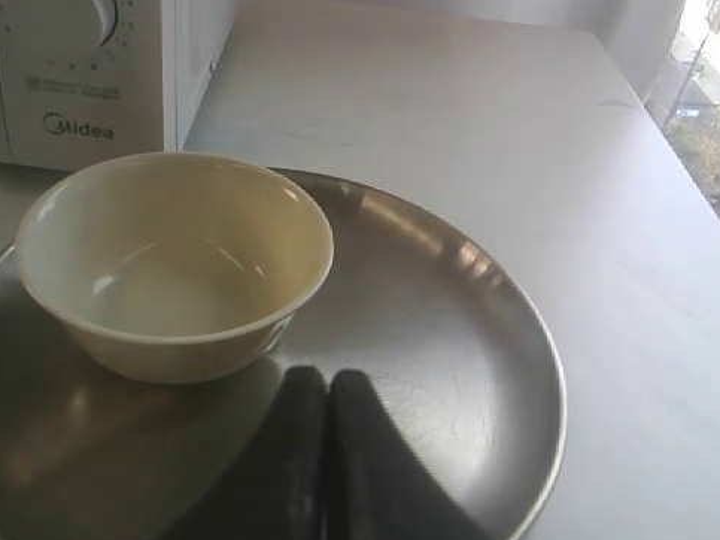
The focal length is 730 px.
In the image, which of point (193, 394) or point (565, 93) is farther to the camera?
point (565, 93)

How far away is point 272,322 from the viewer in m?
0.278

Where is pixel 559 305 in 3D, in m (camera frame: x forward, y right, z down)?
(0.401, 0.107, 0.018)

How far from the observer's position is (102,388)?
0.303 metres

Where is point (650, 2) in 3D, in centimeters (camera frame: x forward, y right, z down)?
(78.4, 30.6, -28.3)

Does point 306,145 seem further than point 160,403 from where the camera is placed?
Yes

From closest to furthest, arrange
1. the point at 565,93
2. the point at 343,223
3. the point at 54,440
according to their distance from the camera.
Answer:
the point at 54,440 → the point at 343,223 → the point at 565,93

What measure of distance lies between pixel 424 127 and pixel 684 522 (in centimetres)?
32.6

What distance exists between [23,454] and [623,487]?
236 mm

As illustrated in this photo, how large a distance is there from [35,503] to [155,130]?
0.649 feet

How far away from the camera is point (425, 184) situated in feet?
1.572

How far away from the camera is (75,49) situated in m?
0.342

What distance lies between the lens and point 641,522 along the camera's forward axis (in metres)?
0.301

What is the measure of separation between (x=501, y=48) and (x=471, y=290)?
0.394m

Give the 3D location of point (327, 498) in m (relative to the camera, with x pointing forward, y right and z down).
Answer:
(0.102, -0.005, 0.031)

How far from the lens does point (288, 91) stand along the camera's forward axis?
559mm

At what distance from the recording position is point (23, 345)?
310 millimetres

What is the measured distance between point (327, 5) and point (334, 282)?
0.444 metres

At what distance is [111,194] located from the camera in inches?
13.17

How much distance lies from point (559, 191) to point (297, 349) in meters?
0.245

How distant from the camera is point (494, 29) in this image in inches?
29.02

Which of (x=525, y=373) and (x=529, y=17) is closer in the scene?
(x=525, y=373)

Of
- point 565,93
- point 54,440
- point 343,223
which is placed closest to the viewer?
point 54,440
